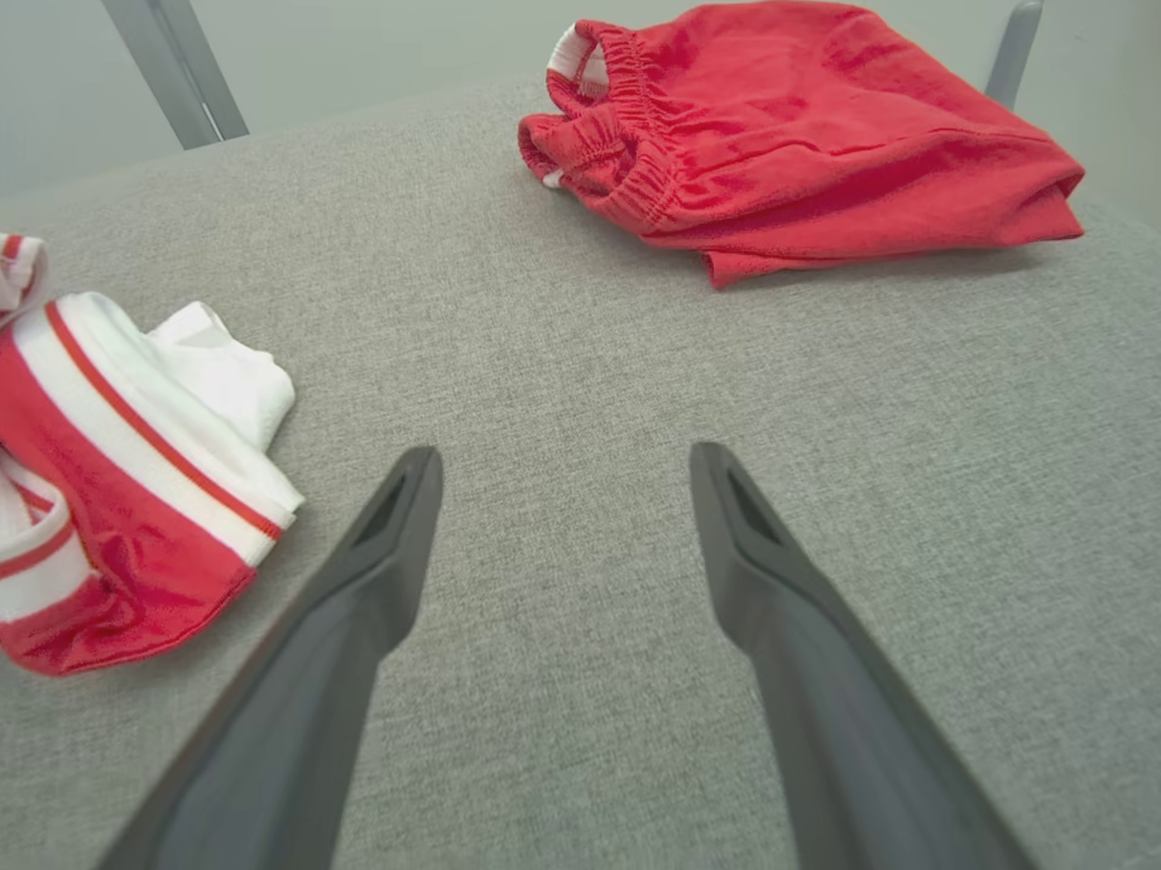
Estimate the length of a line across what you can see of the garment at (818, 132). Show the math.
Physical size: about 19.1 cm
Endpoints: (531, 168), (1006, 110)
Size in pixels = sqrt((1006 - 531)^2 + (168 - 110)^2) = 479 px
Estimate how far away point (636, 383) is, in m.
0.201
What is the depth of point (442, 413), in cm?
20.0
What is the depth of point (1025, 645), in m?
0.146
